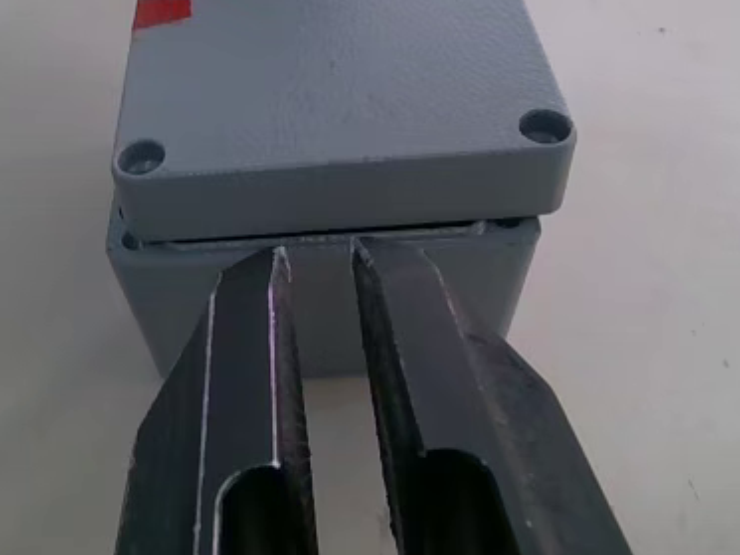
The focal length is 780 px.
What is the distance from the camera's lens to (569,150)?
108 millimetres

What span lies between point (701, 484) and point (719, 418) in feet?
0.05

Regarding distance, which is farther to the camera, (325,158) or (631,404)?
(631,404)

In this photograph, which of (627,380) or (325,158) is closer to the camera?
(325,158)

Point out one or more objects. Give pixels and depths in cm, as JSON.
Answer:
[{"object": "lid", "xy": [333, 60], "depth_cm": 11.8}]

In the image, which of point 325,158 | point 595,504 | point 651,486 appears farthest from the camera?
point 651,486

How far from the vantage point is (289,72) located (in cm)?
11.6

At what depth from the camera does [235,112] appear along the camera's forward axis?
11.1 centimetres

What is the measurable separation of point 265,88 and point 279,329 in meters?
0.05

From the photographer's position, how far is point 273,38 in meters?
0.12

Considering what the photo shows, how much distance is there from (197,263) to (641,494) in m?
0.09

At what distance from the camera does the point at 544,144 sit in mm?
107

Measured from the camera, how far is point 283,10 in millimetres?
127

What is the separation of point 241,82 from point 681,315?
4.24 inches

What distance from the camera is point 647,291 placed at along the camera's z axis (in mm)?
175

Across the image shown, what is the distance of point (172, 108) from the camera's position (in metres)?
0.11

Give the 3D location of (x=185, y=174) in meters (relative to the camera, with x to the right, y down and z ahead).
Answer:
(-0.025, -0.014, 0.103)

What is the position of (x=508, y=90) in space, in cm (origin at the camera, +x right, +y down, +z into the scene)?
(2.0, -2.7, 11.4)
